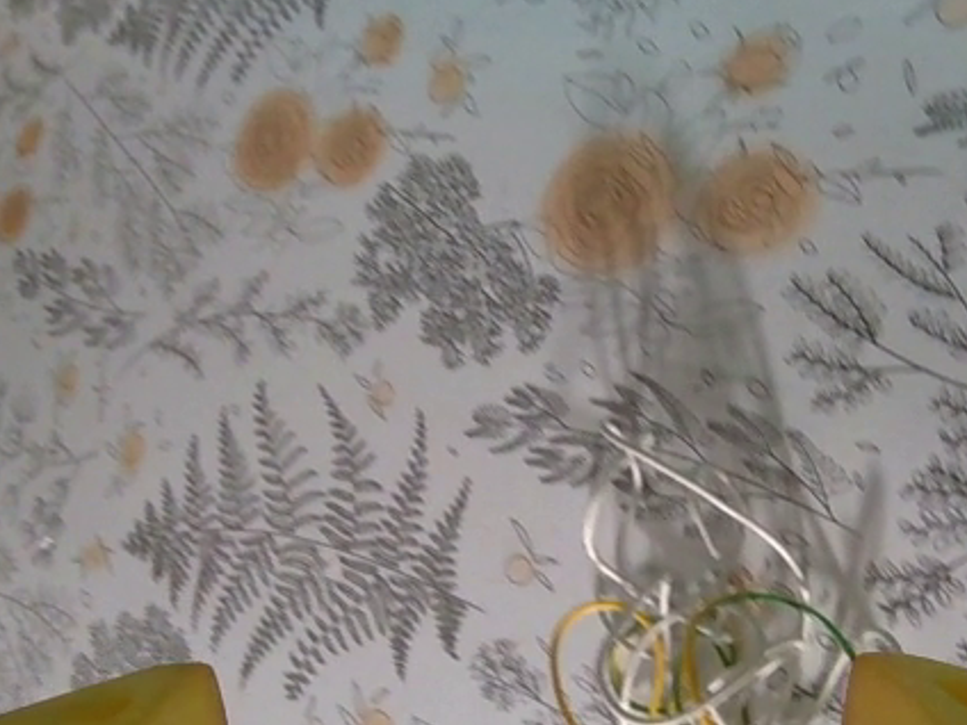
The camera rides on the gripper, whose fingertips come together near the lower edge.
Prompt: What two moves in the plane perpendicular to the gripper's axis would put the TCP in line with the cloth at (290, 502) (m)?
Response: Left by 0.077m, down by 0.094m.

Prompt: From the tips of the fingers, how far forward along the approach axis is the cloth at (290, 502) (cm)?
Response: Around 17.7cm.

